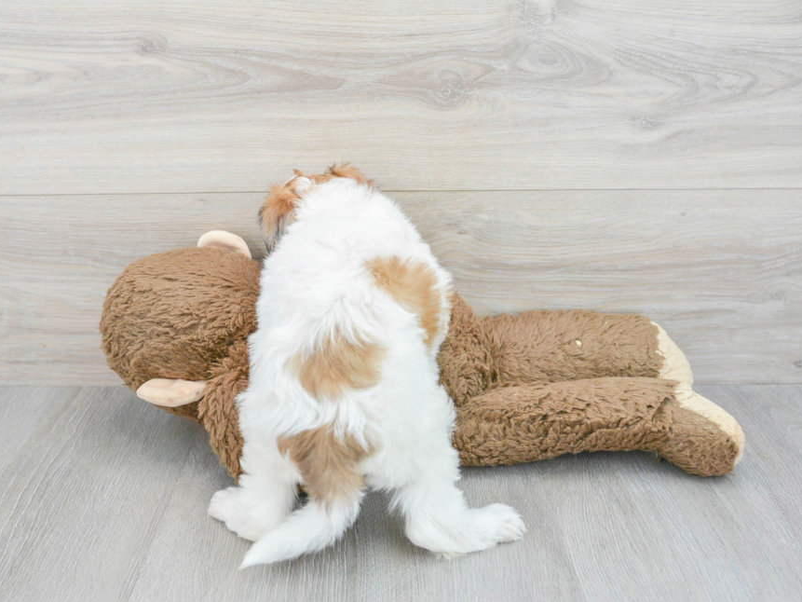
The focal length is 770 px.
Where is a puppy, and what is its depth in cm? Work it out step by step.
Location: (348, 381)
Edges: (332, 169), (351, 524)
Size in pixels = √((351 − 332)² + (524 − 169)²) = 356 px
True size ≈ 24.1 cm
Distance from the camera = focal length × true size ÷ size in pixels = 770 × 24.1 ÷ 356 = 52.1 cm
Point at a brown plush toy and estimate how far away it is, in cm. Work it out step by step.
Location: (478, 366)
Edges: (105, 320), (739, 427)
Size in pixels = √((739 − 105)² + (427 − 320)²) = 643 px
True size ≈ 51.7 cm
Distance from the camera = focal length × true size ÷ size in pixels = 770 × 51.7 ÷ 643 = 61.9 cm
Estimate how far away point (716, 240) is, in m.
0.687
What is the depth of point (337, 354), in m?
0.496
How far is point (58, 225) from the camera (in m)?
0.698
